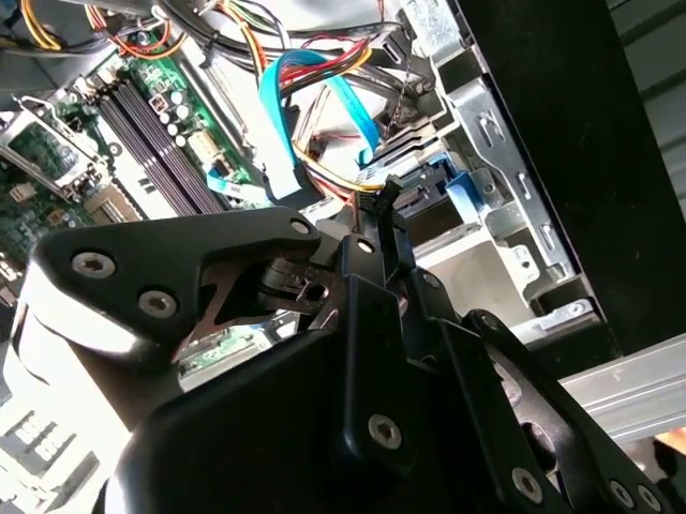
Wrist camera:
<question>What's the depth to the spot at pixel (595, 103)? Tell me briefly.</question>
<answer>12.9 centimetres from the camera.</answer>
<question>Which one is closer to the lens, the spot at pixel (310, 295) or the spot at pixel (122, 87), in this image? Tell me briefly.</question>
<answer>The spot at pixel (310, 295) is in front.</answer>
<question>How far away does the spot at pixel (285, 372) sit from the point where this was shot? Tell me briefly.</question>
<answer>Close to 7.6 centimetres.</answer>
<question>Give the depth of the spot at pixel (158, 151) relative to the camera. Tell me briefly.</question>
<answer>31.2 centimetres.</answer>
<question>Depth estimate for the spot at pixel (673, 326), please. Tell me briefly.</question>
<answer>Maybe 15.6 centimetres.</answer>
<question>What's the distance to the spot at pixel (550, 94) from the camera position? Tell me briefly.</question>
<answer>Approximately 12.9 centimetres.</answer>
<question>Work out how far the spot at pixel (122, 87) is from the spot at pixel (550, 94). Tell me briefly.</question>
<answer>Best guess: 28.2 centimetres.</answer>
